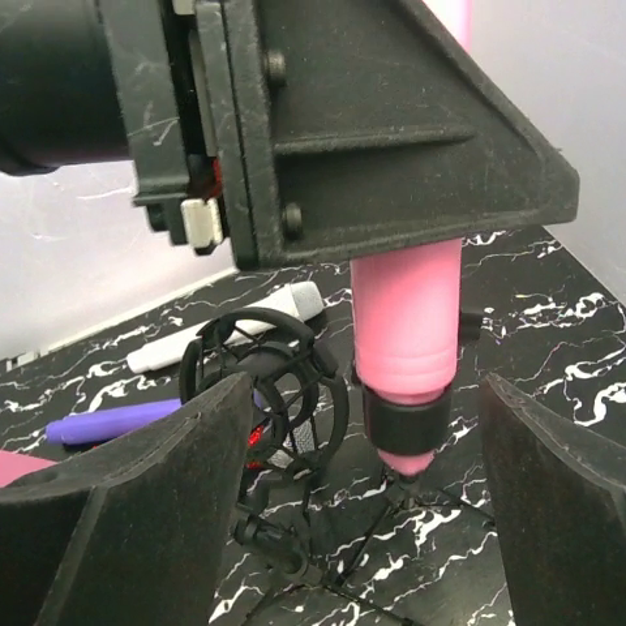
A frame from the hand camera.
Question: Tell me if the black clip is further right than the fingers. (Y/N)
Answer: Y.

